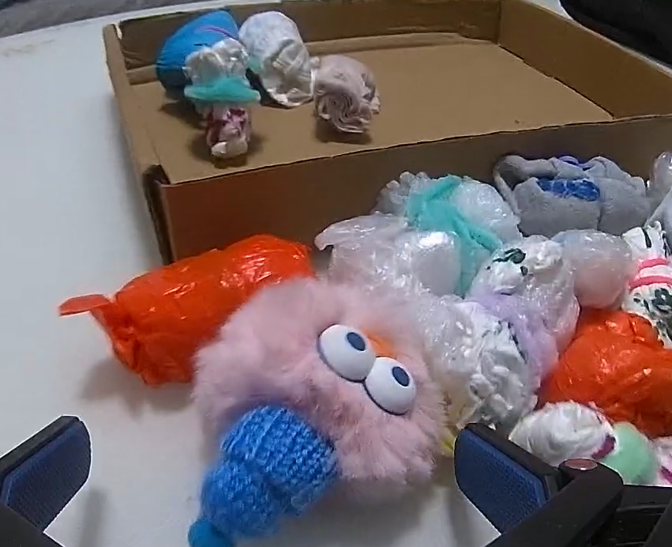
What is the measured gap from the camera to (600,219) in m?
0.24

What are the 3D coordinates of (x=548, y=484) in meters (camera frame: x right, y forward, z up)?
(0.039, 0.098, -0.038)

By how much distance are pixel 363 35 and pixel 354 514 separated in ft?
1.25

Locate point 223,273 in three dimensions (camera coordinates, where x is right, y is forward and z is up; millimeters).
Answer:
(-35, 185, 0)

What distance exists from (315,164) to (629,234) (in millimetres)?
135

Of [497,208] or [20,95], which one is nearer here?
[497,208]

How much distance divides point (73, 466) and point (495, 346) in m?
0.11

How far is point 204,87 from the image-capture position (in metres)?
0.28

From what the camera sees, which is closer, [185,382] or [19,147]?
[185,382]

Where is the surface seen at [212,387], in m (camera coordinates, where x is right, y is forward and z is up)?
(-0.031, 0.145, -0.029)

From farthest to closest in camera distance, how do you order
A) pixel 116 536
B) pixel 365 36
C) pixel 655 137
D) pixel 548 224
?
pixel 365 36 → pixel 655 137 → pixel 548 224 → pixel 116 536

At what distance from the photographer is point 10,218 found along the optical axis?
26.7 cm

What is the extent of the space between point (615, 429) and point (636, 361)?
0.02 metres

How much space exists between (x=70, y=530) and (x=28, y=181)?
0.21 metres

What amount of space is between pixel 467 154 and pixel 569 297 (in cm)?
9.4

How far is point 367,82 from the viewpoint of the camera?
13.00 inches

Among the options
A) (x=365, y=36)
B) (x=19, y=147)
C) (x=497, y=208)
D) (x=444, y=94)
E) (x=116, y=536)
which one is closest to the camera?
(x=116, y=536)

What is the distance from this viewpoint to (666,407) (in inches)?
5.97

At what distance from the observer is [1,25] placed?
1004 millimetres

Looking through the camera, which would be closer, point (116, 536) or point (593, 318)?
point (116, 536)

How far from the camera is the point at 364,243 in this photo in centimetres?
19.0

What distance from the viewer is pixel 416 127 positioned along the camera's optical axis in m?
0.34

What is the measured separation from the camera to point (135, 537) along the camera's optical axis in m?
0.15
